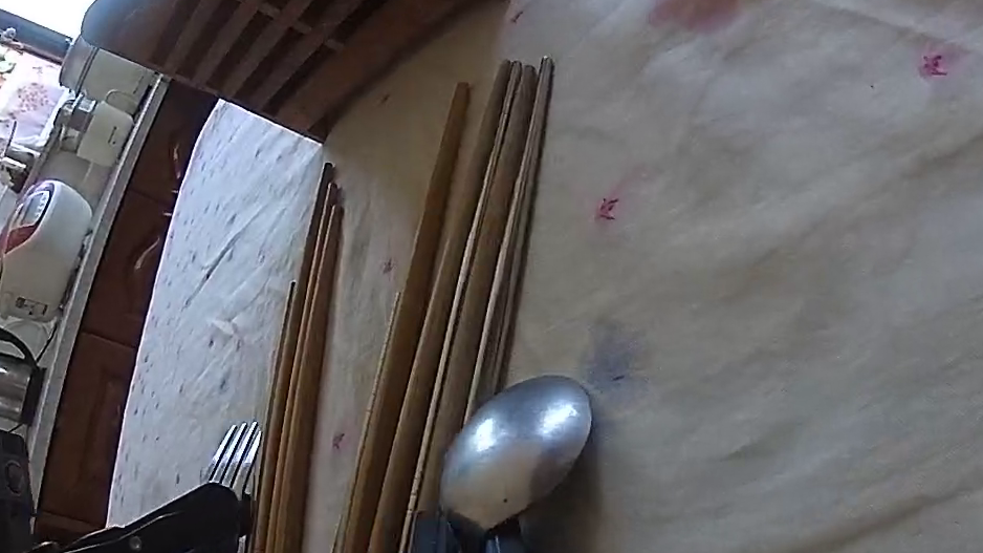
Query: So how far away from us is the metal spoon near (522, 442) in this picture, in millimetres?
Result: About 115 millimetres.
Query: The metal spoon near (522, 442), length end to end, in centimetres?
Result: I'd put the metal spoon near (522, 442) at 3.5 centimetres.
